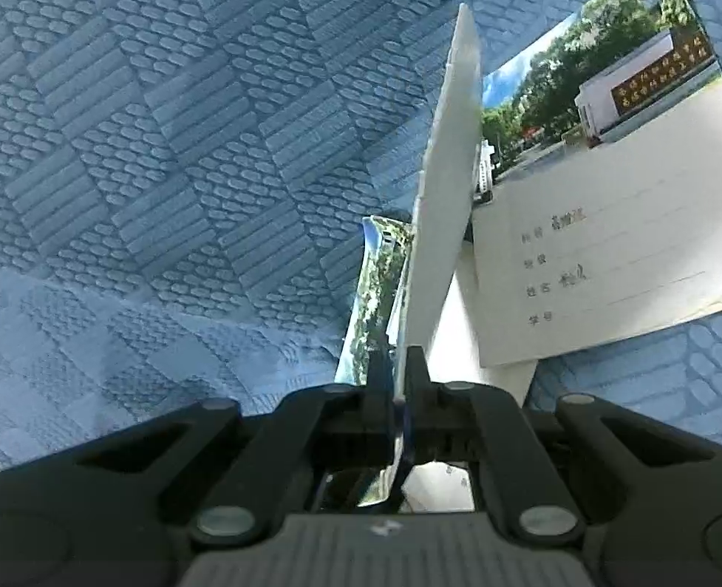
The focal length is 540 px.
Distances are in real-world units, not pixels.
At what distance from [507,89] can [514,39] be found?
0.034m

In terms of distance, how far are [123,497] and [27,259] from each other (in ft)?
1.152

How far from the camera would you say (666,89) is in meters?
0.215

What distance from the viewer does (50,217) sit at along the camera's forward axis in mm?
334

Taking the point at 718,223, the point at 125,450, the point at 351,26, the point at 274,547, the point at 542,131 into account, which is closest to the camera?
the point at 274,547

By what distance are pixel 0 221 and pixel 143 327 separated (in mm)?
162

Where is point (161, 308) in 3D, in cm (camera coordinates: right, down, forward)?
(-14.7, 1.3, 39.0)

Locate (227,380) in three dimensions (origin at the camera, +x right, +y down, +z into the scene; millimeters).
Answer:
(-133, 88, 541)

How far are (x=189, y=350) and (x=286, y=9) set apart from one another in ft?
1.021

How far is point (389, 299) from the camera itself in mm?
388

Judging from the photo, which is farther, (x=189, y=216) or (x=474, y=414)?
(x=189, y=216)

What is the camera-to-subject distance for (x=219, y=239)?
0.385 m

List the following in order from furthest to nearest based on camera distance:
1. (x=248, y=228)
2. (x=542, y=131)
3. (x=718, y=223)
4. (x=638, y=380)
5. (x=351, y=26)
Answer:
(x=248, y=228) > (x=351, y=26) > (x=542, y=131) > (x=638, y=380) > (x=718, y=223)

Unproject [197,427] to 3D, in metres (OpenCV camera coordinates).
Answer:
(-0.026, 0.021, 0.083)

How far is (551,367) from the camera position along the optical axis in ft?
0.861

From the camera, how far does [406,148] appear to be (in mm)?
383

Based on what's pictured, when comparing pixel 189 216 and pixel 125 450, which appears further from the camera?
pixel 189 216

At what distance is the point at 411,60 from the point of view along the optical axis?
0.357 meters

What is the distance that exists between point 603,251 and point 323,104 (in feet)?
0.696

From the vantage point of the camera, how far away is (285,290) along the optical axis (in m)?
0.417

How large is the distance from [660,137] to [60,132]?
0.346 m

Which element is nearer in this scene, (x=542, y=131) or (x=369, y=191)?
(x=542, y=131)

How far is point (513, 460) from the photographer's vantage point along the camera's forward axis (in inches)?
2.83
